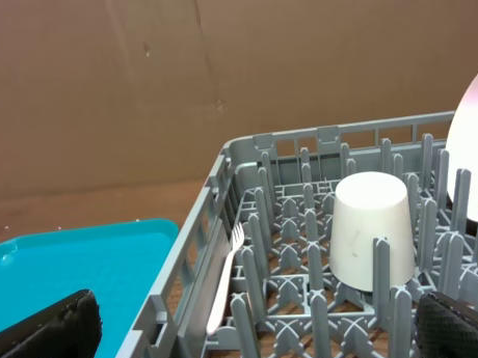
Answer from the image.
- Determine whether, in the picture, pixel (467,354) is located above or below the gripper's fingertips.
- Below
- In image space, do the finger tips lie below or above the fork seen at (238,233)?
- Below
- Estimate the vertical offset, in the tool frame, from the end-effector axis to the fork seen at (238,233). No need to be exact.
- Down 16 cm
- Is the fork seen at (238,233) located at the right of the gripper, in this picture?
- No
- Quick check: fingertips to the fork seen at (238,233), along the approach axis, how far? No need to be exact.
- Approximately 29 cm
